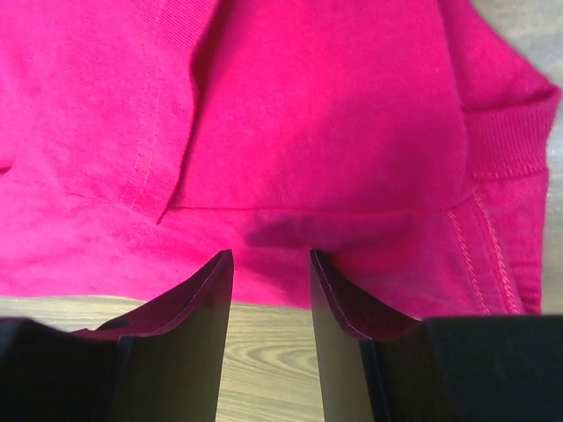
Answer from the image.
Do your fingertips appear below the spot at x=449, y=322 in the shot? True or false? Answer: False.
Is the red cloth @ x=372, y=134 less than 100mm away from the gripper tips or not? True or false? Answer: True.
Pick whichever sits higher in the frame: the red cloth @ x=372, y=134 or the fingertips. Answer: The red cloth @ x=372, y=134.
